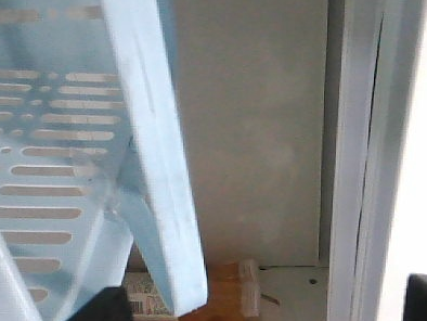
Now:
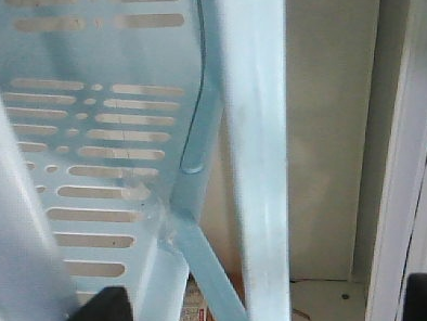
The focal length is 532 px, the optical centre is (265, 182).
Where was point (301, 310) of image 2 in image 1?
[271, 296]
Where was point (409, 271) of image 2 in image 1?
[361, 248]
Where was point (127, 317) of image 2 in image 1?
on the gripper
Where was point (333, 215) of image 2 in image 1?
[298, 203]
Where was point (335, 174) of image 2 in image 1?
[299, 162]
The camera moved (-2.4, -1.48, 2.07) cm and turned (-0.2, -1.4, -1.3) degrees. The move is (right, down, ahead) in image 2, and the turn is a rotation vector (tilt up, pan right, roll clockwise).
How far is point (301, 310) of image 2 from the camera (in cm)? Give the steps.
In image 1: (271, 296)
Lens distortion: small
With the camera's turn undone = (271, 296) rotated by (0.2, 1.4, 1.3) degrees = (281, 294)
Shift in x = 281 - 301 = -20 px
Pixels from centre = 281 - 265 = 16 px
Depth = (focal length * move right - pixels from centre * move ahead) / shift = (532 * (-2.4) - 16 * 2.07) / (-20) = (-1276.8 - 33.12) / (-20) = -1309.92 / (-20) = 65.5 cm
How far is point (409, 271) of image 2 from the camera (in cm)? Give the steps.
In image 1: (361, 248)
Lens distortion: small
With the camera's turn undone = (361, 248) rotated by (0.2, 1.4, 1.3) degrees = (373, 249)
Shift in x = 373 - 409 = -36 px
Pixels from centre = 373 - 265 = 108 px
Depth = (focal length * move right - pixels from centre * move ahead) / shift = (532 * (-2.4) - 108 * 2.07) / (-36) = (-1276.8 - 223.56) / (-36) = -1500.36 / (-36) = 41.7 cm
